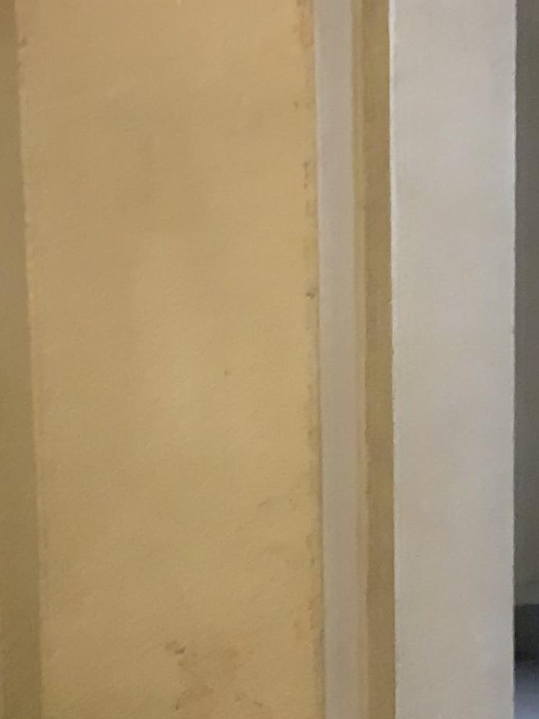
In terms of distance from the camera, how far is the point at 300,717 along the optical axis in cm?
224

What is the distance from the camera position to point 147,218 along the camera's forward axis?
2.27 m

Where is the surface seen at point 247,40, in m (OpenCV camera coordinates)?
(-0.04, -0.54, 2.20)

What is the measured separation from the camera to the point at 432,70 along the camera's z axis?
2.50 meters

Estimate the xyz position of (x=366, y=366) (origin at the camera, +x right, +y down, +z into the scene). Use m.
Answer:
(0.18, 0.01, 2.34)

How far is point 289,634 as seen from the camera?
7.32 feet

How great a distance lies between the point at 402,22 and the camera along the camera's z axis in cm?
238

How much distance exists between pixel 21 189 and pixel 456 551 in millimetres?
1134

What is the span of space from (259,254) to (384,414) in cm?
39

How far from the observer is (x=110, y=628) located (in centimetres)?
234

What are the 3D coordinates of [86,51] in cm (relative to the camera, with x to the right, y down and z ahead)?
(-32, -54, 228)

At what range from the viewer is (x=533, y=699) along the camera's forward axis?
4611 mm

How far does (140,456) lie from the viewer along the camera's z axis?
7.55ft

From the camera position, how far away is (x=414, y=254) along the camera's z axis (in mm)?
2430
